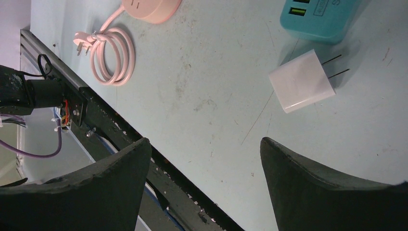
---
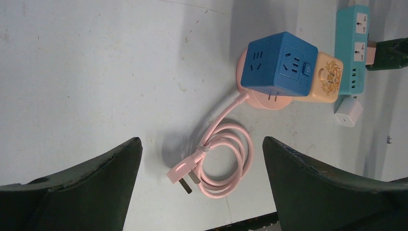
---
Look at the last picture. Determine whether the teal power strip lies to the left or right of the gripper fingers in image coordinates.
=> right
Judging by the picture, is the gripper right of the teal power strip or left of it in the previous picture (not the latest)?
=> left
